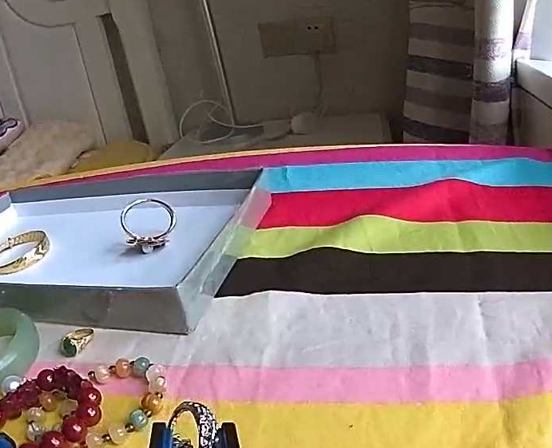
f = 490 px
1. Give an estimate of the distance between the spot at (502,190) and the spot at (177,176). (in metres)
0.283
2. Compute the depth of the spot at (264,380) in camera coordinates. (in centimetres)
23.1
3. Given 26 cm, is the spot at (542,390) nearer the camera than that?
yep
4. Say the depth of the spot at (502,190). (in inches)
15.6
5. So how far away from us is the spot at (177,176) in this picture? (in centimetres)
42.5
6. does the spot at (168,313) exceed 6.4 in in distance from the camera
yep
